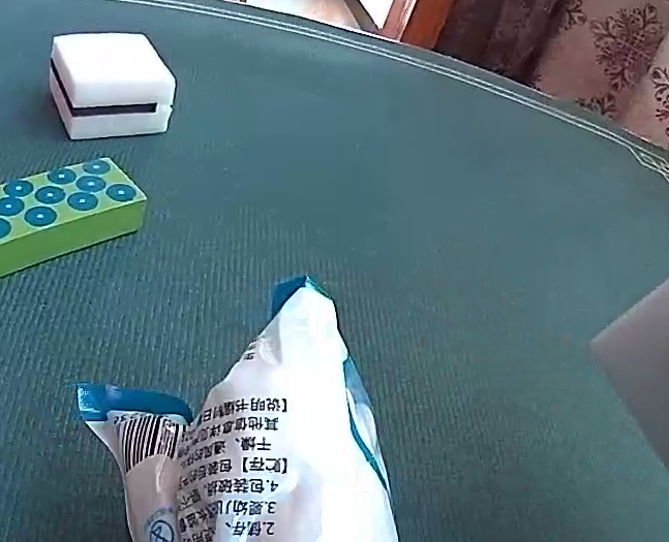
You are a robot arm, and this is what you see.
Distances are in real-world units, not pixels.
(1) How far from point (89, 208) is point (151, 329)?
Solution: It comes to 4.7 centimeters.
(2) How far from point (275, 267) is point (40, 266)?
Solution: It comes to 8.2 centimeters.
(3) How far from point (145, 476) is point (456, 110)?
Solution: It comes to 35.6 centimeters.
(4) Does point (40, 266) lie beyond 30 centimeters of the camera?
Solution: no
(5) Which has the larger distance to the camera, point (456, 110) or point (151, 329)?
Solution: Point (456, 110) is further away.
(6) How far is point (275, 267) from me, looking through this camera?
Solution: Looks like 22.8 centimeters.
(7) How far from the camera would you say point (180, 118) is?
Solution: Looks like 28.8 centimeters.
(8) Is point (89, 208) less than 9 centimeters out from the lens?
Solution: no
